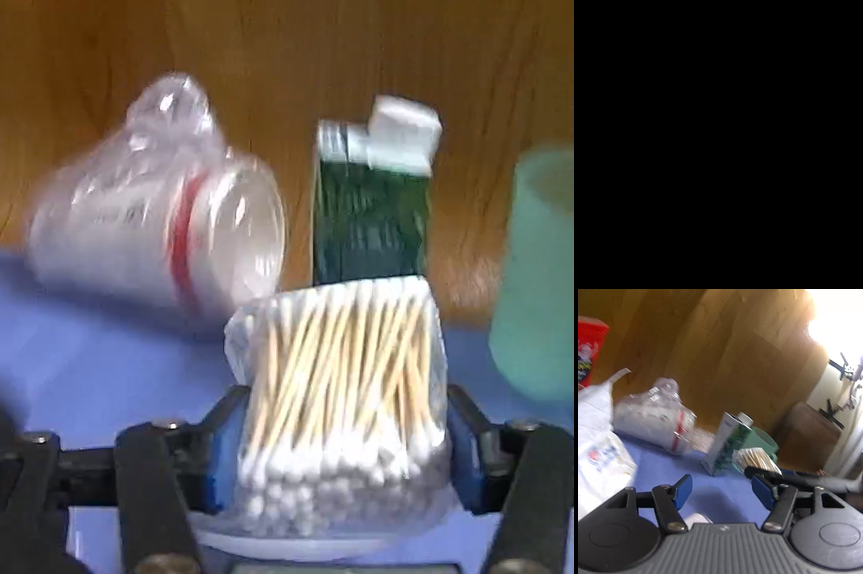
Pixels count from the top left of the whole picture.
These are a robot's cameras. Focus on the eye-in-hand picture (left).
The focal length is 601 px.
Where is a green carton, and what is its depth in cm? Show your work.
Position in the image: (370, 216)
Opposite edges: (314, 188), (429, 193)
Size in pixels = sqrt((429 - 314)^2 + (193 - 188)^2) = 115 px
Actual size ≈ 4.4 cm
Depth = focal length * actual size / size in pixels = 601 * 4.4 / 115 = 23.0 cm
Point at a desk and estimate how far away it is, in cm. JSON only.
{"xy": [102, 336], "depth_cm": 31.1}
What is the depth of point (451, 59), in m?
0.319
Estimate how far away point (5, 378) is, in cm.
28.0
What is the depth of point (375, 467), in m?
0.112
